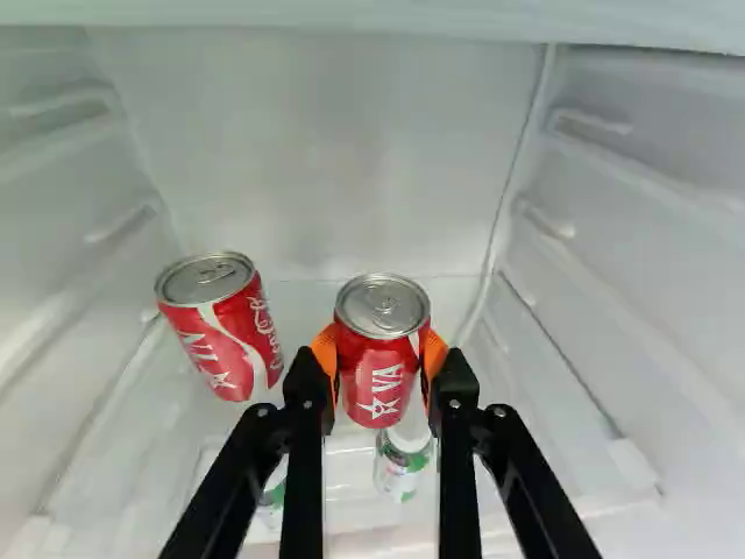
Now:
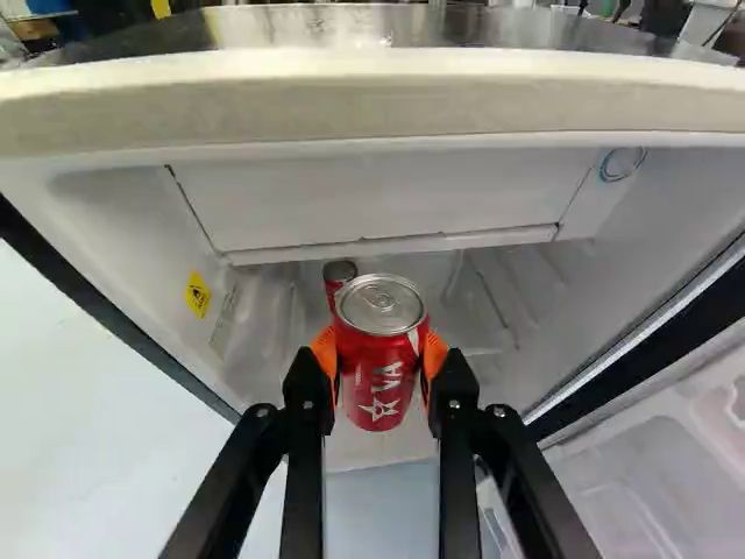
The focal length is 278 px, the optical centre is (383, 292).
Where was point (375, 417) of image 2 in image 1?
moved
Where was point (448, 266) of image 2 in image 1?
[466, 295]
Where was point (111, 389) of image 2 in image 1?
out of view
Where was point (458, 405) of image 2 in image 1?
on the gripper
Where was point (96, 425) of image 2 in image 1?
out of view
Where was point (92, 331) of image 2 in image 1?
out of view
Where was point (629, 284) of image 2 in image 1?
out of view
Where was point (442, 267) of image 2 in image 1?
[456, 296]
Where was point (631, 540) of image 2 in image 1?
out of view
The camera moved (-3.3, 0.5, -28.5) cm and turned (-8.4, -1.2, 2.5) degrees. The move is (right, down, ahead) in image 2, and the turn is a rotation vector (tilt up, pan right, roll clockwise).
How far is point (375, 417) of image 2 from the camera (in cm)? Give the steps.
In image 1: it moved, so can't triangulate
Estimated depth ≈ 20.7 cm
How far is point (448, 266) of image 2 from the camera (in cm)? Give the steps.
In image 1: (466, 295)
Lens distortion: small
Without the rotation = (466, 295) rotated by (8.4, 1.2, -2.5) degrees = (472, 250)
Parallax in x = 472 - 448 = 24 px
Pixels from centre = 472 - 383 = 89 px
Depth = (focal length × move right - pixels from centre × move ahead) / parallax = (278 × (-3.3) - 89 × (-28.5)) / 24 = (-917.4 - (-2536.5)) / 24 = 1619.1 / 24 = 67.5 cm
